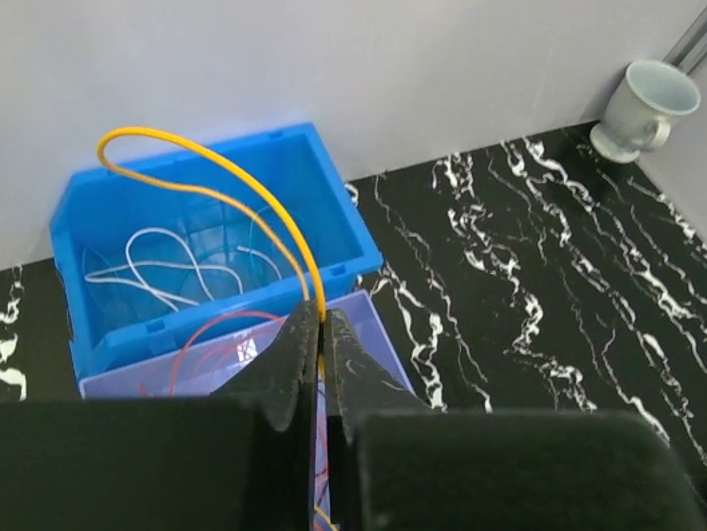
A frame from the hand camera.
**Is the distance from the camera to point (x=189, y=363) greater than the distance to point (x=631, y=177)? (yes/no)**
no

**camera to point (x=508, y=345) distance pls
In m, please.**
around 0.508 m

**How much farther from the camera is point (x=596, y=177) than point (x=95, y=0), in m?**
around 0.346 m

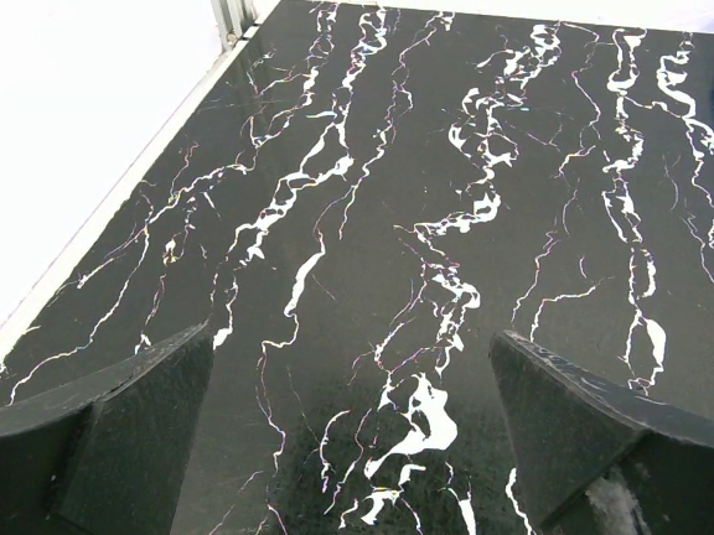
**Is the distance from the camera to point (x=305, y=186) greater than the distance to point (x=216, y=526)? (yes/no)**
yes

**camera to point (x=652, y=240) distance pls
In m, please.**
around 0.294 m

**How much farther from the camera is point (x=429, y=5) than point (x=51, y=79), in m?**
around 0.144 m

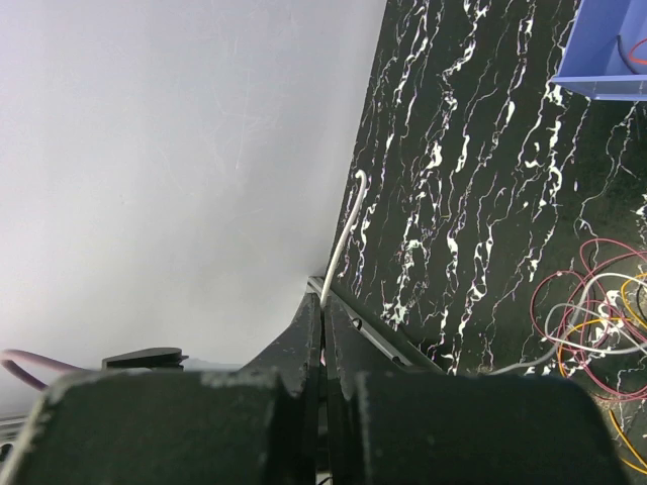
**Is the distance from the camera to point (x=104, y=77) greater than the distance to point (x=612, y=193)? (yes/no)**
yes

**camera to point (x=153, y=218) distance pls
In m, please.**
around 0.744 m

